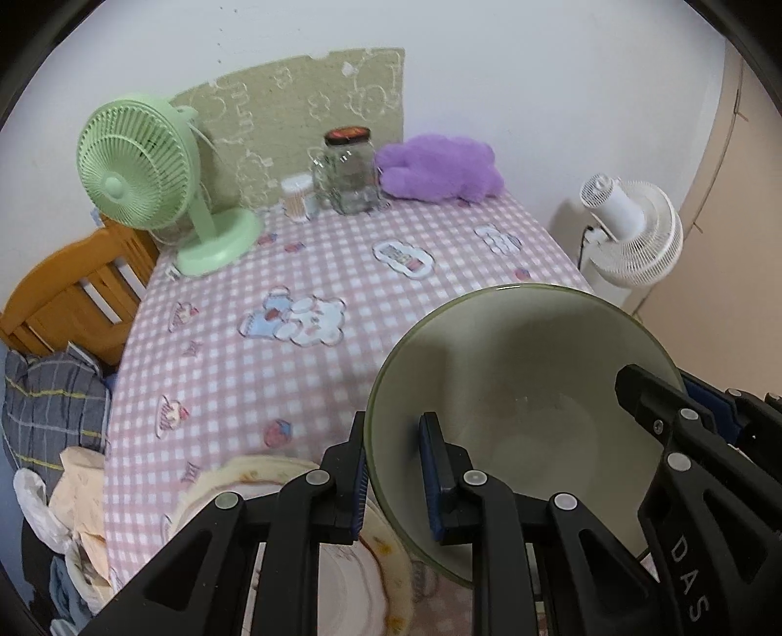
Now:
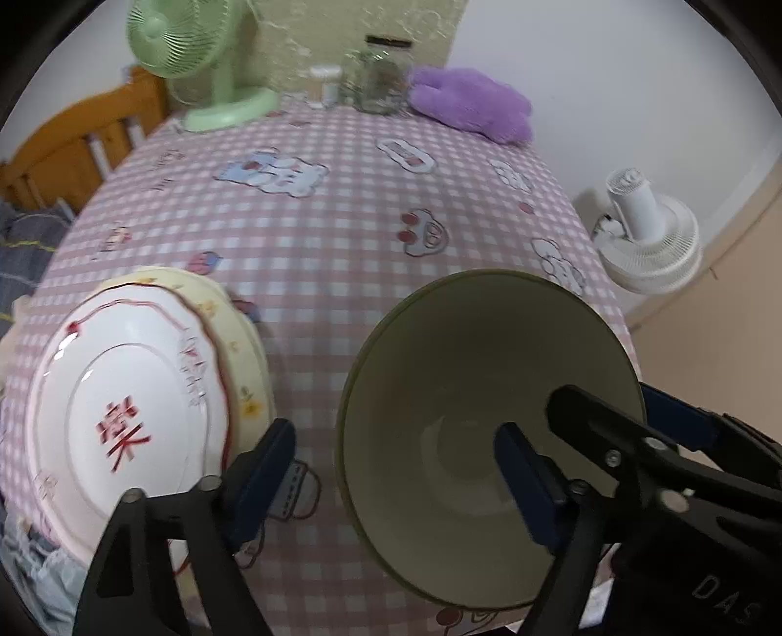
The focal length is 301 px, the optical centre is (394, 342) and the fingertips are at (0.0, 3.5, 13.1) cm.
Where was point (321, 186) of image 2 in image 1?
[347, 326]
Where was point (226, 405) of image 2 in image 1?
[372, 556]
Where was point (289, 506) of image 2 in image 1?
[419, 591]
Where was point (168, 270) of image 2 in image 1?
[263, 460]
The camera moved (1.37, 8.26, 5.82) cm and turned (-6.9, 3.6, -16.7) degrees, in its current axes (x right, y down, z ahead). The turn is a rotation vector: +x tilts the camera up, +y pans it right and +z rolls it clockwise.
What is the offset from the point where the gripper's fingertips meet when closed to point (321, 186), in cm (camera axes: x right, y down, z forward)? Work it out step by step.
Same point in image 1: (347, 326)
Lens distortion: too large to triangulate
Depth: about 27.1 cm
Right of the camera: about -7.4 cm
Down from the camera: about -15.8 cm
From the fingertips = (right, down, depth) - fingertips = (-7.4, -15.8, 27.1) - (0.0, 3.5, 13.1) = (-7.4, -19.3, 14.0) cm
Between the fingers? no
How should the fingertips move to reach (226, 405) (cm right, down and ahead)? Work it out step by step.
Same point in image 1: (372, 556)
Lens distortion: too large to triangulate
Depth: about 12.2 cm
Right of the camera: about -7.8 cm
Down from the camera: about 2.9 cm
From the fingertips = (right, down, depth) - fingertips = (-7.8, 2.9, 12.2) - (0.0, 3.5, 13.1) = (-7.8, -0.6, -0.9) cm
Between the fingers? no
